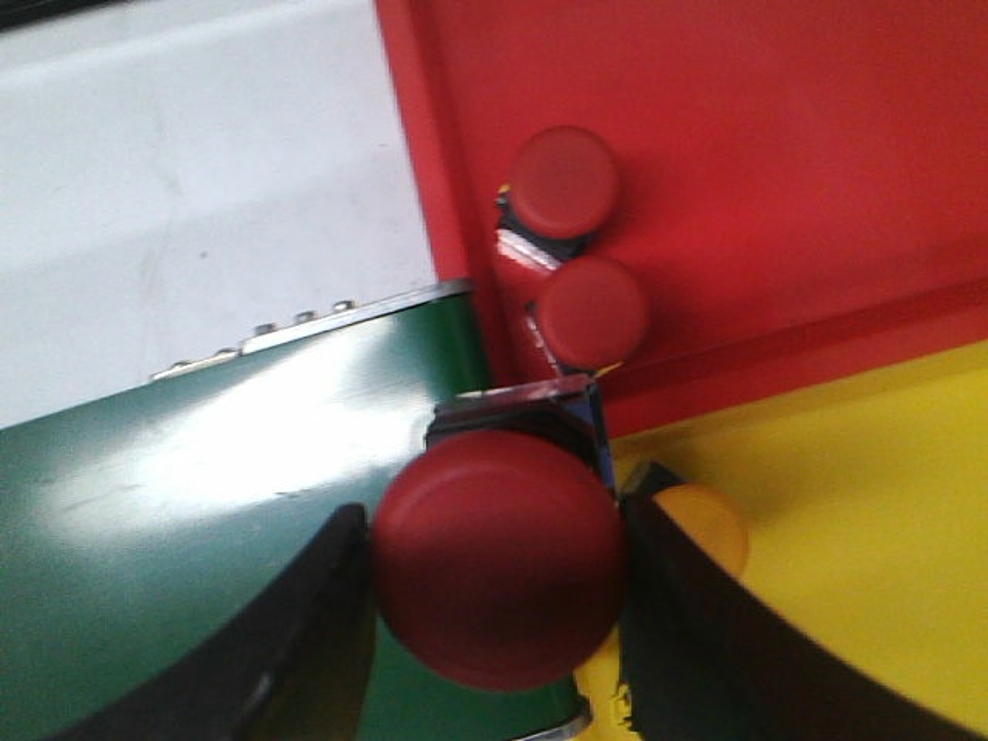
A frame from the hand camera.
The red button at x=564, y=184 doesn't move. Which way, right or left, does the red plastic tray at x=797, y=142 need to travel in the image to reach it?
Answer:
Left.
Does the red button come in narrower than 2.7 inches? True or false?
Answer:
True.
